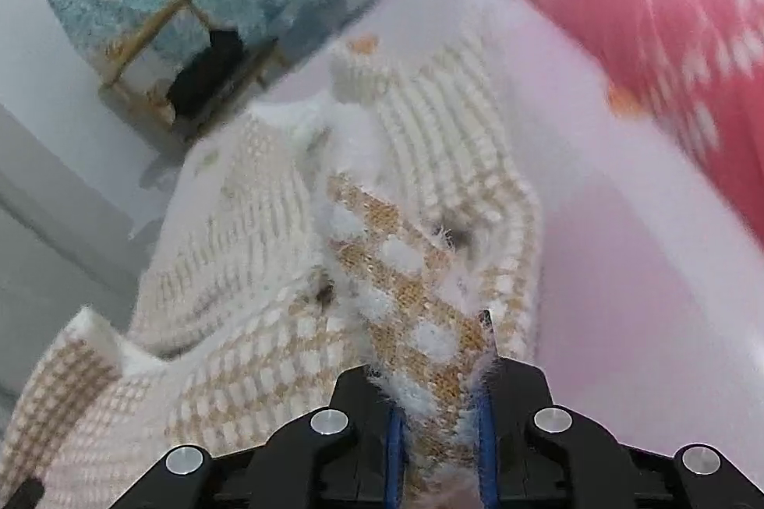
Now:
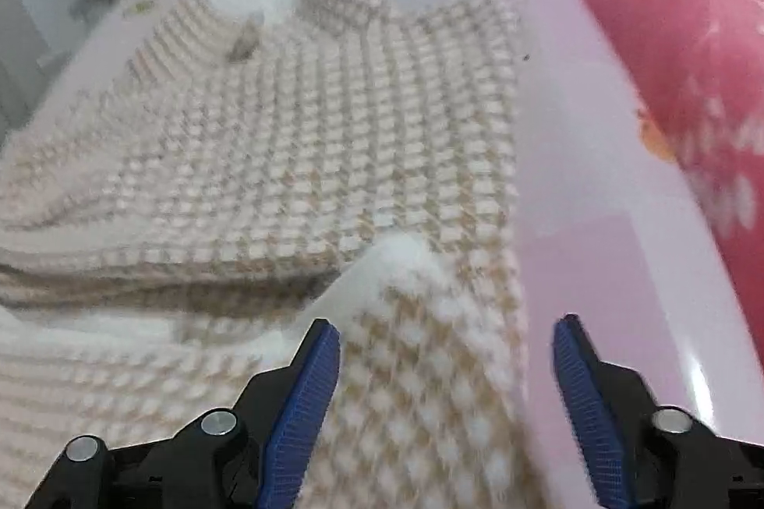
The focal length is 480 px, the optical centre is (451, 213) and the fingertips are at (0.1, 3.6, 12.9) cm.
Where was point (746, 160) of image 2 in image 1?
[697, 91]
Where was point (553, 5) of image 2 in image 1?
[522, 35]
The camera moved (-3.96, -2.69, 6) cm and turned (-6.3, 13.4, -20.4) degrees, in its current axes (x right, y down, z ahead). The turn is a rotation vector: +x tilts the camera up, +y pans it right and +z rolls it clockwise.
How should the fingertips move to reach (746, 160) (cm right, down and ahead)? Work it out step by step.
In image 1: (697, 91)
Lens distortion: large, but it has little effect on this depth
Corrected for the turn = (697, 91) rotated by (6.3, -13.4, 20.4) degrees = (607, 118)
Disparity in x = 607 − 746 = -139 px
Pixels from centre = 607 − 451 = 156 px
Depth = (focal length × move right − pixels from centre × move ahead) / disparity = (480 × (-3.96) − 156 × 6) / (-139) = (-1900.8 − 936) / (-139) = -2836.8 / (-139) = 20.4 cm
Right of the camera ≈ 14.6 cm
Down from the camera ≈ -2.6 cm
From the fingertips = (right, down, depth) − fingertips = (14.6, -2.6, 20.4) − (0.1, 3.6, 12.9) = (14.5, -6.2, 7.5) cm
Between the fingers? no
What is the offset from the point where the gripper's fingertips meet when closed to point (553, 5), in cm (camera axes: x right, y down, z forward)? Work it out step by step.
In image 1: (522, 35)
Lens distortion: large, but it has little effect on this depth
Corrected for the turn = (522, 35) rotated by (6.3, -13.4, 20.4) degrees = (480, -5)
Disparity in x = 480 − 553 = -73 px
Pixels from centre = 480 − 451 = 29 px
Depth = (focal length × move right − pixels from centre × move ahead) / disparity = (480 × (-3.96) − 29 × 6) / (-73) = (-1900.8 − 174) / (-73) = -2074.8 / (-73) = 28.4 cm
Right of the camera ≈ 6.6 cm
Down from the camera ≈ -13.4 cm
From the fingertips = (right, down, depth) − fingertips = (6.6, -13.4, 28.4) − (0.1, 3.6, 12.9) = (6.5, -17.0, 15.5) cm
Between the fingers? no
